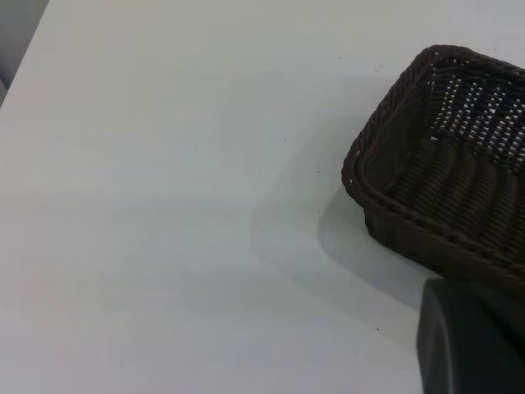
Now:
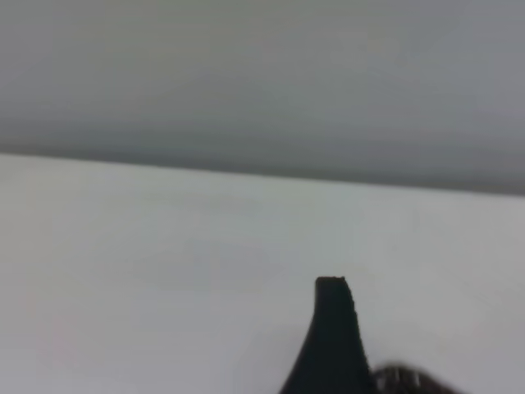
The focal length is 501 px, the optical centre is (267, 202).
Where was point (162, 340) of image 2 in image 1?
[237, 82]
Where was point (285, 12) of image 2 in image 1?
out of view
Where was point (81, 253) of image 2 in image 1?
[166, 27]
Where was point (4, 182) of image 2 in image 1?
out of view
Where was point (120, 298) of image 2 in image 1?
[201, 56]
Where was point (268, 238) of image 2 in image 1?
[322, 15]
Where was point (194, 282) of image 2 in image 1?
[260, 46]
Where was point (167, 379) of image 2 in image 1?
[244, 106]
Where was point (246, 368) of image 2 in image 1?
[307, 100]
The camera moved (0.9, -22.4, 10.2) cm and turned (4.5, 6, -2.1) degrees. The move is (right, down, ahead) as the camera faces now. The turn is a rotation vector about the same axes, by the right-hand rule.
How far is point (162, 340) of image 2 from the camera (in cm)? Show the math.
Match in image 1: (237, 82)
Lens distortion: small
Corrected for the turn = (237, 82) rotated by (-4.5, -6, 2.1) degrees = (188, 120)
Parallax in y = 120 − 340 = -220 px
Pixels from centre = 120 − 202 = -82 px
Depth = (focal length × move down − pixels from centre × move ahead) ÷ parallax = (501 × (-22.4) − (-82) × 10.2) ÷ (-220) = (-11222.4 − (-836.4)) ÷ (-220) = -10386 ÷ (-220) = 47.2 cm
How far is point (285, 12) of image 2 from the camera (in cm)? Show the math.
Match in image 1: out of view, so can't triangulate
Depth by eye ≈ 50.8 cm
